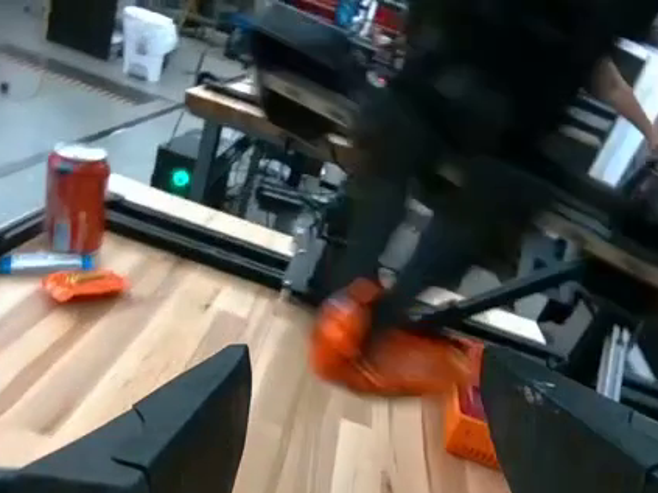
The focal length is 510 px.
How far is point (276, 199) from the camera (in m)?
2.768
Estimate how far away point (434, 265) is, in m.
0.161
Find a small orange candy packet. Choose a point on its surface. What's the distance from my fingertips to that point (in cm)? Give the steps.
Where the fingertips would meet: at (371, 372), depth ≈ 11.0 cm
Small orange candy packet: at (92, 285), depth ≈ 54.0 cm
Ahead = object depth - fingertip depth = 54.0 - 11.0 = 43.0 cm
Right of the fingertips ≈ -26.0 cm
Down from the fingertips ≈ -1.8 cm
Distance = sqrt(ahead^2 + right^2 + down^2) = sqrt(43.0^2 + (-26.0)^2 + (-1.8)^2) = 50.3 cm
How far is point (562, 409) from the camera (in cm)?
7.6
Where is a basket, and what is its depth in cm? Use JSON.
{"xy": [465, 425], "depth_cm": 49.1}
